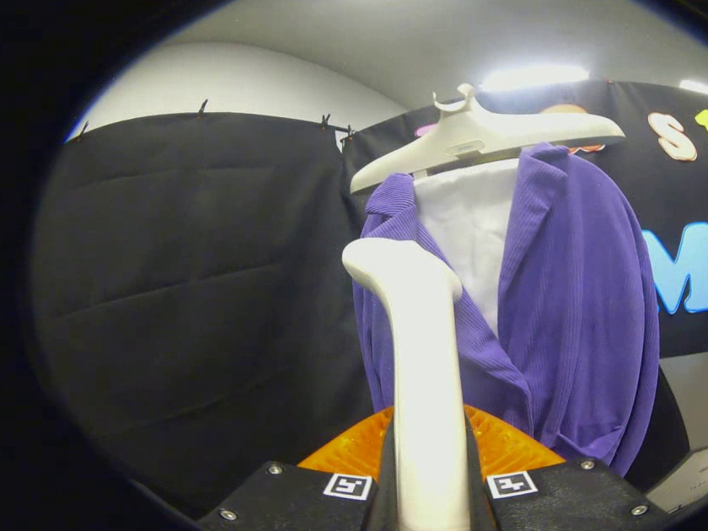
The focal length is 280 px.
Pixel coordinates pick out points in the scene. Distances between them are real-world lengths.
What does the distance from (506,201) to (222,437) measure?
0.91m

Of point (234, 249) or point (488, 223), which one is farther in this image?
point (234, 249)

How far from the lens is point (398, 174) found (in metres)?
0.34

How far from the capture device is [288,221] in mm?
980

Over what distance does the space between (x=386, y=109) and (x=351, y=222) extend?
223.6cm

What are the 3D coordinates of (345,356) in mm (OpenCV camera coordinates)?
(-44, 360, 927)

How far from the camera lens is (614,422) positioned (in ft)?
0.48

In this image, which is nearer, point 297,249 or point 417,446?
point 417,446

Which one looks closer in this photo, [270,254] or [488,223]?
[488,223]

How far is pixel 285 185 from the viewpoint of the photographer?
3.339 ft

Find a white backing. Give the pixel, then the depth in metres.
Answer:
[470,227], 0.279 metres

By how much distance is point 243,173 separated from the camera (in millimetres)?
904

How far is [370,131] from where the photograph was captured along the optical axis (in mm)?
1178

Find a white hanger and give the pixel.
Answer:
(483, 135)

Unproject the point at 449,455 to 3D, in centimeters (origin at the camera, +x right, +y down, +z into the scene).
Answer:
(3.0, 8.2, 7.6)

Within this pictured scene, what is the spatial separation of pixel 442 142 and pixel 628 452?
0.55 metres

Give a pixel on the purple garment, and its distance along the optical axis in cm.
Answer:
(571,312), 18.6 cm

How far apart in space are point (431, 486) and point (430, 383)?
2.01 inches

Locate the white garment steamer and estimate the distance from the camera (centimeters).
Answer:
[424,379], 10.4 centimeters

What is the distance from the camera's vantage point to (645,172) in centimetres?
42.7

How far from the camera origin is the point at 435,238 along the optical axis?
0.31 metres
